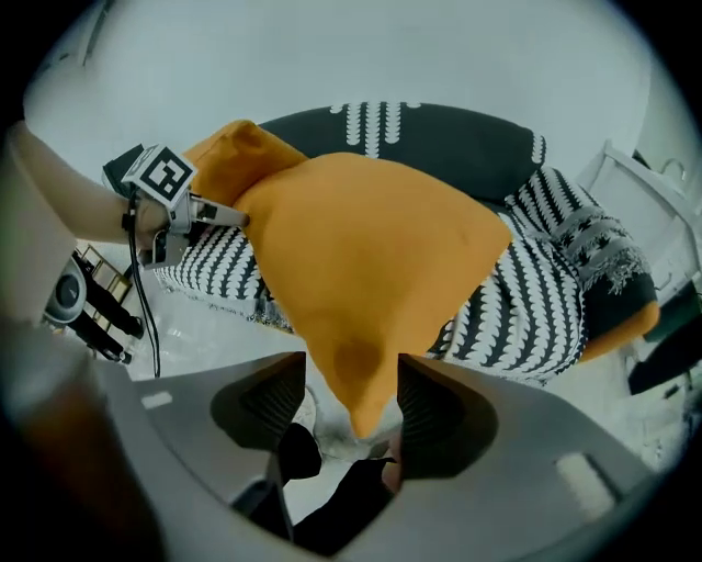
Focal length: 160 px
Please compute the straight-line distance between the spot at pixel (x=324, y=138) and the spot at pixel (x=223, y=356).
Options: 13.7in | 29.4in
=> 29.4in
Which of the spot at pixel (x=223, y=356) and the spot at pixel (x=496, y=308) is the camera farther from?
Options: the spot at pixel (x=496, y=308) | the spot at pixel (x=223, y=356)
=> the spot at pixel (x=223, y=356)
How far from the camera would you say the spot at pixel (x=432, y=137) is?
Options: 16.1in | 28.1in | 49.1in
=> 16.1in
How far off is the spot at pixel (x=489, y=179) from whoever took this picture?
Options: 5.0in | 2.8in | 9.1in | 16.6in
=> 16.6in
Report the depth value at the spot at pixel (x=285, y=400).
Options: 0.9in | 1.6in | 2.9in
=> 2.9in
